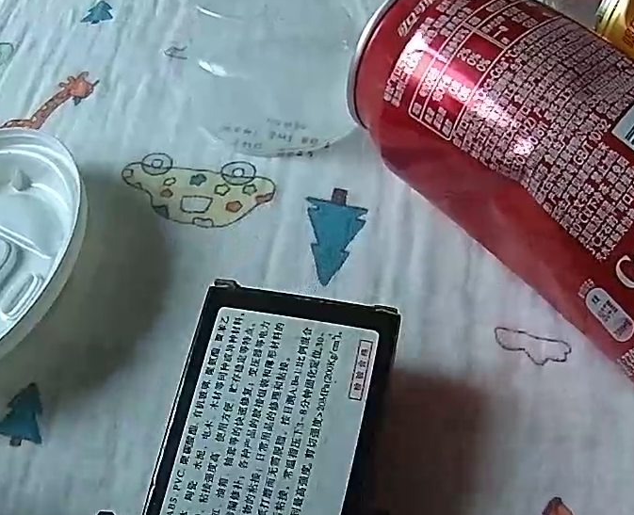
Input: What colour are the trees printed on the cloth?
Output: Blue, with brown trunks.
Input: Is it more than 0.2 meters from the camera to the red Coke can at (579, 184)?
Output: No
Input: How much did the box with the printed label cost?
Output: Can't tell from the photo.
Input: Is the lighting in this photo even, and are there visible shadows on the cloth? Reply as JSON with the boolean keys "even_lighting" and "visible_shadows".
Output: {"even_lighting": false, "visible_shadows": true}
